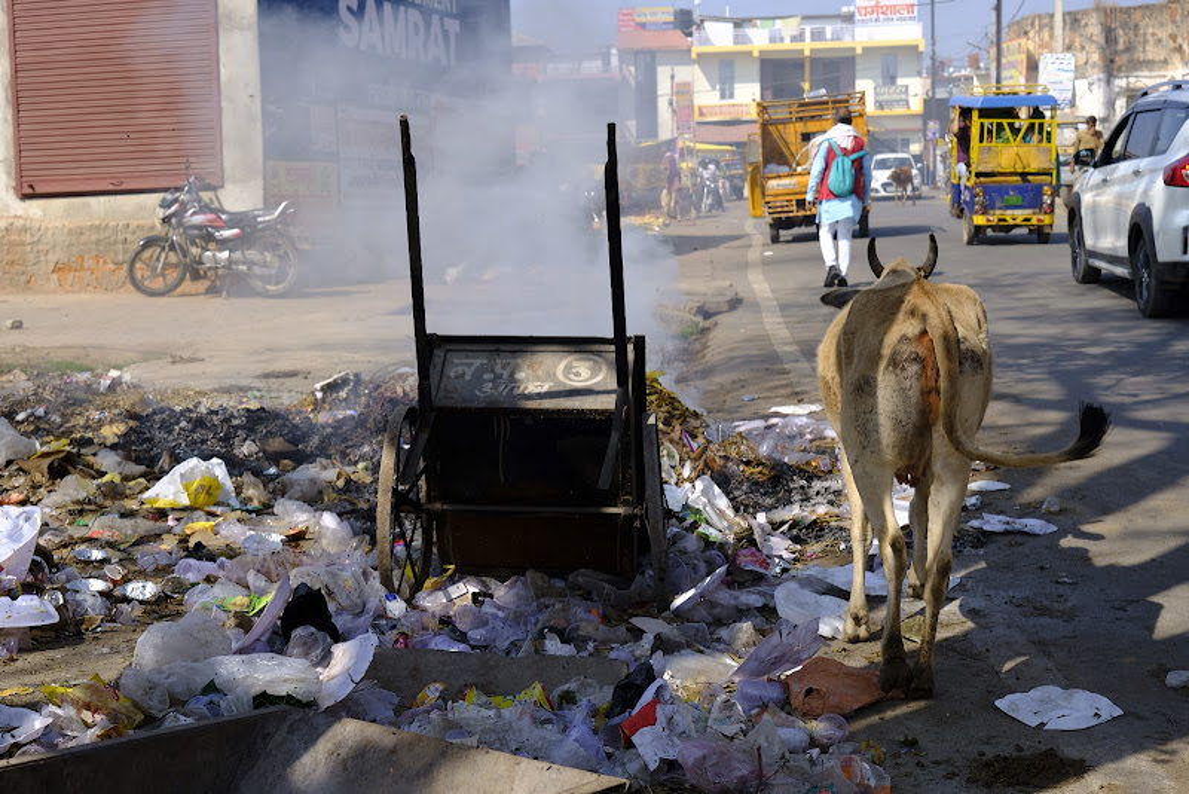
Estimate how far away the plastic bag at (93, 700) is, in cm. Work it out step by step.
Endpoints: (47, 684), (124, 733)
Actual size ≈ 24.8 cm
Size in the image = sqrt((124 - 47)^2 + (733 - 684)^2) = 91 px
Focal length ≈ 1200 px
Distance = focal length * actual size / size in the image = 1200 * 24.8 / 91 = 327.0 cm
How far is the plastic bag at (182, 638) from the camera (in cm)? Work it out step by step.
Endpoints: (130, 665), (231, 639)
Actual size ≈ 31.3 cm
Size in the image = sqrt((231 - 130)^2 + (665 - 639)^2) = 104 px
Distance = focal length * actual size / size in the image = 1200 * 31.3 / 104 = 361.2 cm
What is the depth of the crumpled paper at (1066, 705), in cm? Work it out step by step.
Endpoints: (994, 703), (1122, 711)
Actual size ≈ 35.9 cm
Size in the image = sqrt((1122 - 994)^2 + (711 - 703)^2) = 128 px
Distance = focal length * actual size / size in the image = 1200 * 35.9 / 128 = 336.6 cm
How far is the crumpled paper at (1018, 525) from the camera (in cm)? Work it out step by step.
Endpoints: (970, 520), (1057, 530)
Actual size ≈ 37.2 cm
Size in the image = sqrt((1057 - 970)^2 + (530 - 520)^2) = 88 px
Distance = focal length * actual size / size in the image = 1200 * 37.2 / 88 = 507.3 cm
